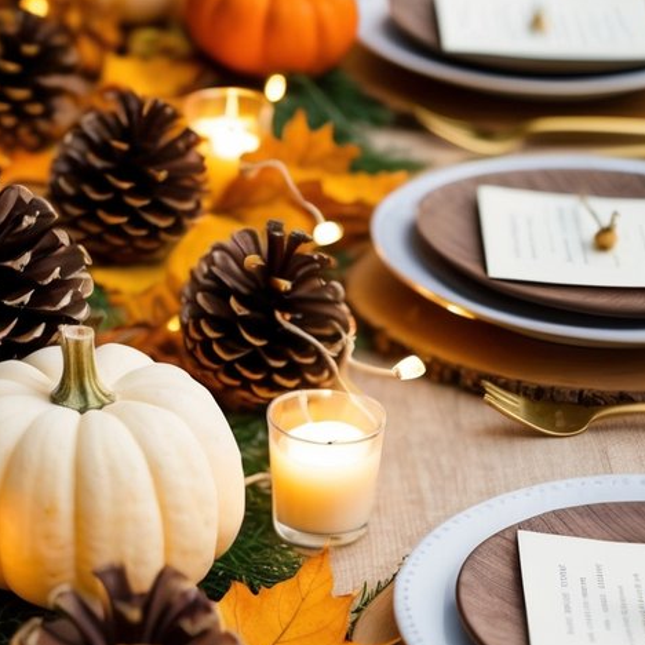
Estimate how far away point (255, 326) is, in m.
1.181
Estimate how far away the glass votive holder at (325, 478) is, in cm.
109.9
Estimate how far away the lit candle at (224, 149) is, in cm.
148.8
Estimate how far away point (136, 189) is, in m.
1.360
